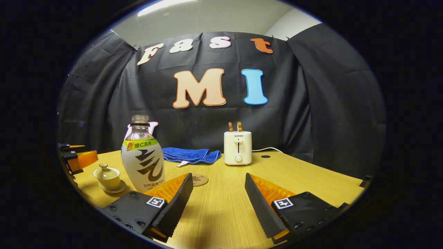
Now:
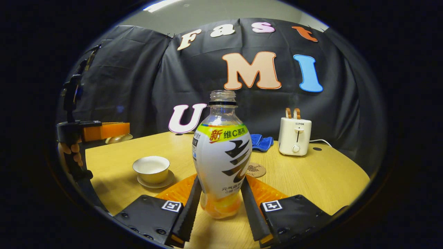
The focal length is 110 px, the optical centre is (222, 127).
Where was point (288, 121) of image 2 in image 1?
[228, 134]
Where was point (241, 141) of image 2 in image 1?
[146, 150]
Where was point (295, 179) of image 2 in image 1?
[237, 186]
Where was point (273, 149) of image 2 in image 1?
[219, 161]
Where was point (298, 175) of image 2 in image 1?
[241, 182]
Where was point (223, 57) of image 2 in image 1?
[175, 75]
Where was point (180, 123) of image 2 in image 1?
hidden
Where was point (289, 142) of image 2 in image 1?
[232, 153]
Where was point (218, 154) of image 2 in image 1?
[132, 158]
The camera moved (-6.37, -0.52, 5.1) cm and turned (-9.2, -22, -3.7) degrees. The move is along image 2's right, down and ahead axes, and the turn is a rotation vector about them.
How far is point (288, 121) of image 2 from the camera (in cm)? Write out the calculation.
Same point in image 1: (228, 134)
Lens distortion: too large to triangulate
Estimated depth ~ 39.1 cm
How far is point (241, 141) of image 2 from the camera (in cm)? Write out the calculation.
Same point in image 1: (146, 150)
Lens distortion: too large to triangulate
Estimated depth ~ 9.9 cm
